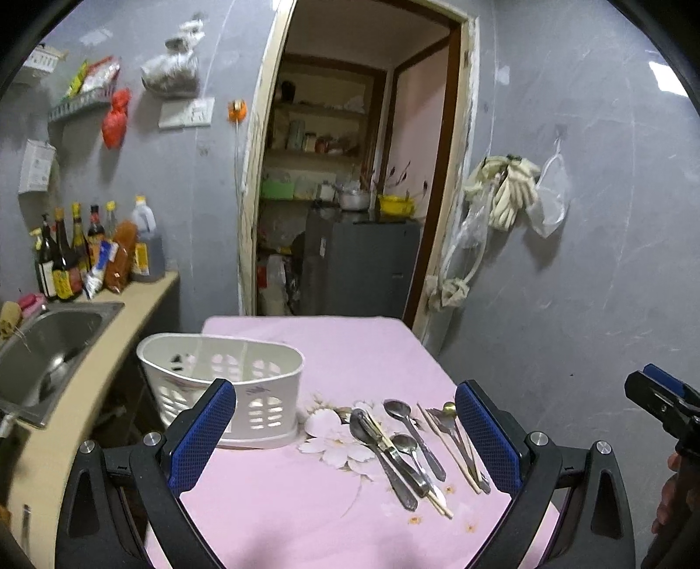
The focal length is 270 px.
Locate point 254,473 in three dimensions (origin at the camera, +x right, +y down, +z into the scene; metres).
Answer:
(-0.108, 0.200, 0.263)

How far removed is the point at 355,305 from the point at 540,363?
0.951 m

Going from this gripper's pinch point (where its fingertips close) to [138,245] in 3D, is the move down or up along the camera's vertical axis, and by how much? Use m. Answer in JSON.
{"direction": "up", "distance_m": 0.205}

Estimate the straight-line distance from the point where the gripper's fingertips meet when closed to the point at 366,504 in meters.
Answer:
0.223

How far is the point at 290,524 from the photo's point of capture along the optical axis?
8.28 inches

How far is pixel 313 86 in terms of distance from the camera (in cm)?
160.3

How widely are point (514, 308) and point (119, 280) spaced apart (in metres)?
1.225

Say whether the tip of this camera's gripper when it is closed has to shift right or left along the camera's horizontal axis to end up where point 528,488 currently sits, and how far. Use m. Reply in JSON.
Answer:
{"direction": "right", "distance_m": 0.047}

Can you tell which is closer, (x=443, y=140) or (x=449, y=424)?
(x=449, y=424)

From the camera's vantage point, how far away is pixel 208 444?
78mm

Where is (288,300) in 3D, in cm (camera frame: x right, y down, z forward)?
(-41.8, -3.3, 194.0)

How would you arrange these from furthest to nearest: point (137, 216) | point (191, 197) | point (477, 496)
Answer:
point (191, 197), point (137, 216), point (477, 496)

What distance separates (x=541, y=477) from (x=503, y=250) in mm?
957

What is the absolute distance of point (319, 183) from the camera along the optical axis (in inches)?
78.26

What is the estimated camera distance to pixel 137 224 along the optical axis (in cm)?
57.2

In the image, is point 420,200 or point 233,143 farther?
point 420,200

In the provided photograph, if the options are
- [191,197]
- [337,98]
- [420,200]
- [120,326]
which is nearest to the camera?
[120,326]

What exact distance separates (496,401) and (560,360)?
31.8 centimetres

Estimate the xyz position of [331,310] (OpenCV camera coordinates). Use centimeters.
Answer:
(-7.4, 2.8, 138.0)

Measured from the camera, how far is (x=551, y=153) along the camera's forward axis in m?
0.554

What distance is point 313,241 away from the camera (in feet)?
4.920

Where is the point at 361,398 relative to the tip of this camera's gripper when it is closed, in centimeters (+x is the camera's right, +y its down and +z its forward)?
(2.5, 11.4, 28.2)

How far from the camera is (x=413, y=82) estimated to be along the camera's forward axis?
1296 millimetres

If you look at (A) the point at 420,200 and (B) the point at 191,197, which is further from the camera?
(A) the point at 420,200

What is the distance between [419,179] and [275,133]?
1.141m

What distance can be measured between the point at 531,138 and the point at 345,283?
1.057 m

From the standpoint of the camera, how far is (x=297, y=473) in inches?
10.82
